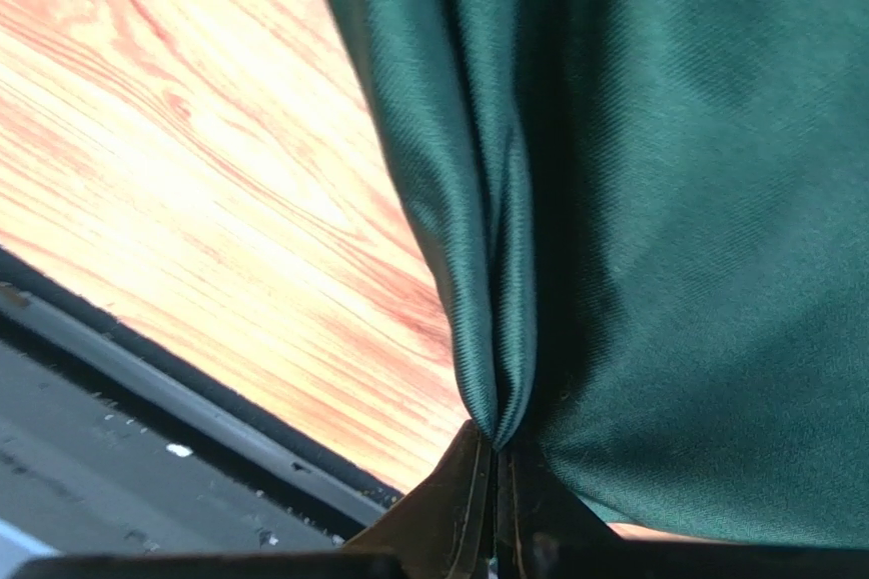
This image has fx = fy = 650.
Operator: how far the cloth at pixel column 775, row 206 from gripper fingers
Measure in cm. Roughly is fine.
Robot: 8 centimeters.
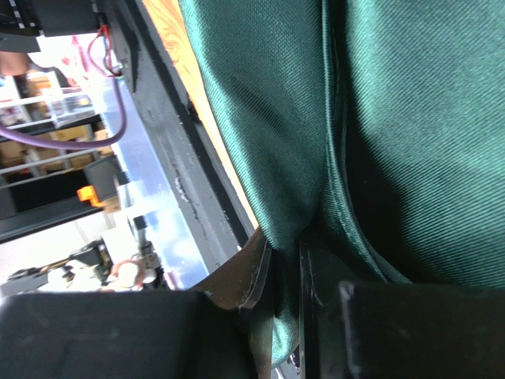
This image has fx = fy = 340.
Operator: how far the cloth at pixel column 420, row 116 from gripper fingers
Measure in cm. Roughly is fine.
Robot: 8 centimeters.
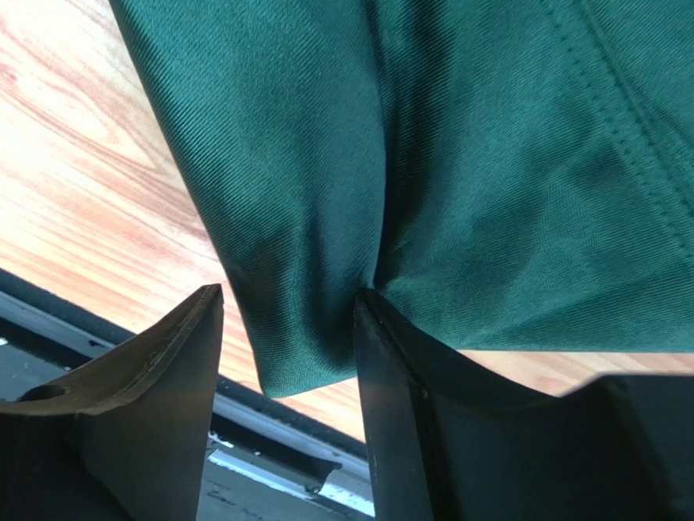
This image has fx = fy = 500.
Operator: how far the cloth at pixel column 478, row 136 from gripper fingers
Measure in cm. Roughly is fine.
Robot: 7 centimeters.
